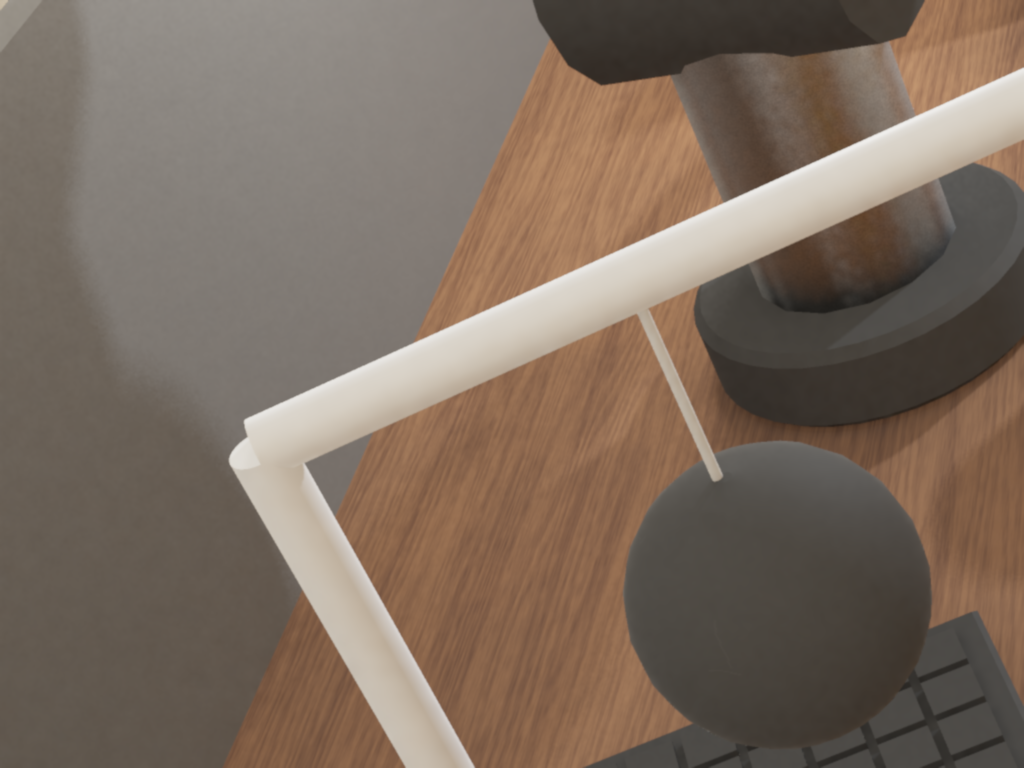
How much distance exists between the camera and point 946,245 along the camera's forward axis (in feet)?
2.912

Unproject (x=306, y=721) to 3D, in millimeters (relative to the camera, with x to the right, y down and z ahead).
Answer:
(-75, 123, 868)

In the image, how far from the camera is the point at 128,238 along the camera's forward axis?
2.865ft

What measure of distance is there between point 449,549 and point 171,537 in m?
0.116

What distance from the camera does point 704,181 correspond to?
108.1cm

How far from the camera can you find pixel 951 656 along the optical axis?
0.732 metres

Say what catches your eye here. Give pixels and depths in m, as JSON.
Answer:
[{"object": "ball", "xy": [778, 595], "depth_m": 0.413}]

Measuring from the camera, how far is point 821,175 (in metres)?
0.400

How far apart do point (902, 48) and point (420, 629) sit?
1.303 feet

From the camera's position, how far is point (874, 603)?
417mm

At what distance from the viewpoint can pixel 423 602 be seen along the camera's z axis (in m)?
0.900

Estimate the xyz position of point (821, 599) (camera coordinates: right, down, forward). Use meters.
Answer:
(0.054, 0.037, 0.414)

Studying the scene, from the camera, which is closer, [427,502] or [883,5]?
[883,5]

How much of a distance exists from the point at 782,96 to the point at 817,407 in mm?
119

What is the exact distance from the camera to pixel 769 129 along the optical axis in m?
0.842

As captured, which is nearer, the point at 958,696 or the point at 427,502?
the point at 958,696

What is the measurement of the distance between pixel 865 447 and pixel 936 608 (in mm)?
102

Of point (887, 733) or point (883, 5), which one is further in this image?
point (883, 5)
